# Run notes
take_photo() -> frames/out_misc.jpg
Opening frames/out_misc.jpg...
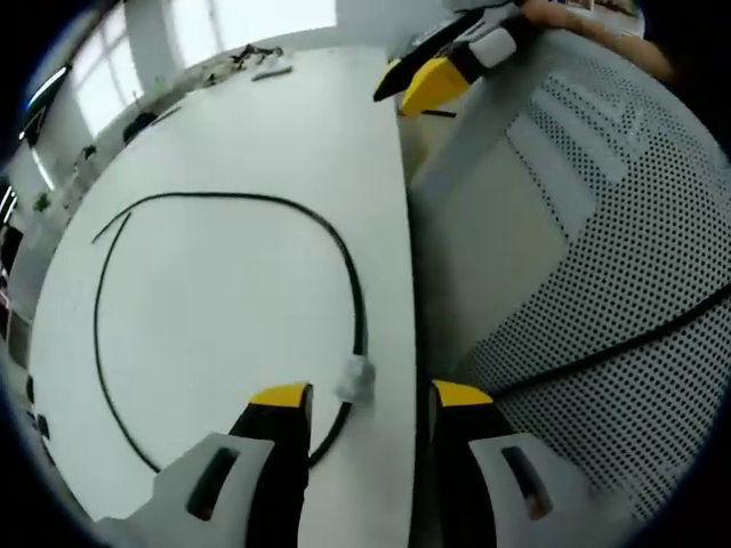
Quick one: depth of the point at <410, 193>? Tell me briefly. About 0.255 m from the camera.
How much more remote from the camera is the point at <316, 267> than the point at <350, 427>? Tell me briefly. I'd say 0.062 m.
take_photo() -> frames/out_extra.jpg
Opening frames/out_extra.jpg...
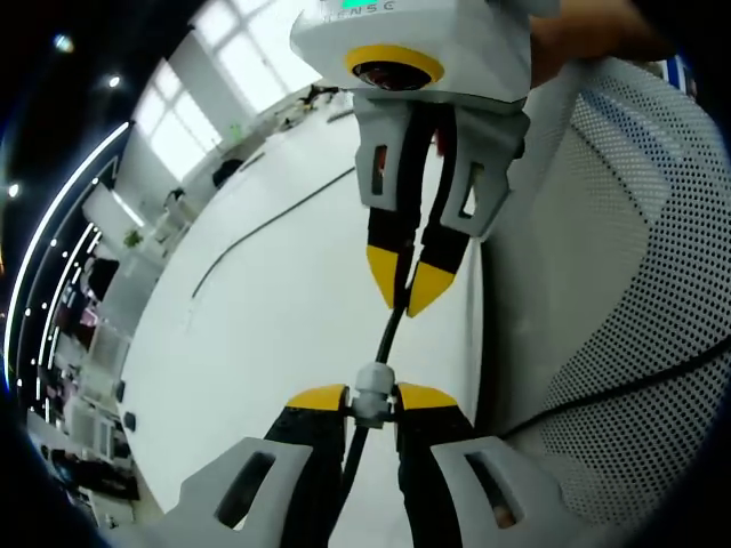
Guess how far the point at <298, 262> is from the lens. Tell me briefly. Roughly 0.378 m from the viewpoint.
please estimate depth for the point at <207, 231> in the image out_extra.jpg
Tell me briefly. Somewhere near 0.734 m.
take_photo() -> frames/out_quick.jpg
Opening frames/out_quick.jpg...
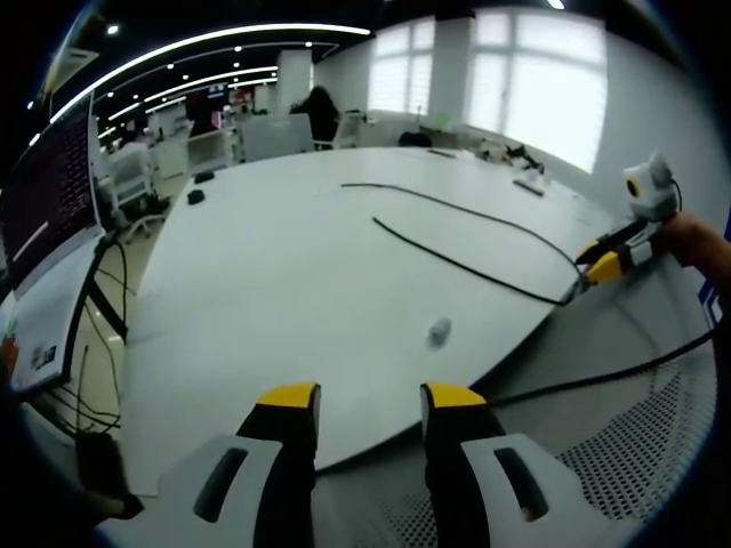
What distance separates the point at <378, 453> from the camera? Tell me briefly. It's roughly 0.183 m from the lens.
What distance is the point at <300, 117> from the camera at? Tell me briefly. 1.213 m, roughly.
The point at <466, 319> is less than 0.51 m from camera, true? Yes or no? Yes
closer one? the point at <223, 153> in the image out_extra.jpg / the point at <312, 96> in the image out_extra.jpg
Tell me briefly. The point at <312, 96> in the image out_extra.jpg is closest.
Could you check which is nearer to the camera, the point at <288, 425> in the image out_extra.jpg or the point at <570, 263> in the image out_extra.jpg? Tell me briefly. The point at <288, 425> in the image out_extra.jpg, by the look of it.
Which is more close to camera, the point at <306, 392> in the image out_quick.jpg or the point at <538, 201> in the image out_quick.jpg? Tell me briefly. the point at <306, 392> in the image out_quick.jpg
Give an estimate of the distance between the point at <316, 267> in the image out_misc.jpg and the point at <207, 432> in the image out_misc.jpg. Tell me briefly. ~0.171 m
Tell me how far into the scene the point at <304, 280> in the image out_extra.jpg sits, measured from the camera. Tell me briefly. 0.347 m from the camera.
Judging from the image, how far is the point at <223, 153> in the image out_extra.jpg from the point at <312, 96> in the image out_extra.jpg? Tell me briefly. Best guess: 1.714 m.
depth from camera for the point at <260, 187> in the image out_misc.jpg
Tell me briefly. Maybe 0.258 m.
